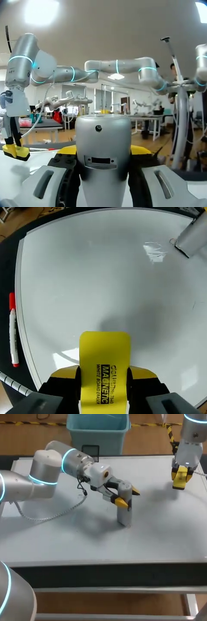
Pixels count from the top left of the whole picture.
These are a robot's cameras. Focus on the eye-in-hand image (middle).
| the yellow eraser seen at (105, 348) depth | 9.6 centimeters |
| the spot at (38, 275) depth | 19.4 centimeters |
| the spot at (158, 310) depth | 18.3 centimeters |
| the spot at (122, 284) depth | 19.0 centimeters |
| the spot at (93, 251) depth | 20.1 centimeters |
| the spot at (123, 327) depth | 17.8 centimeters |
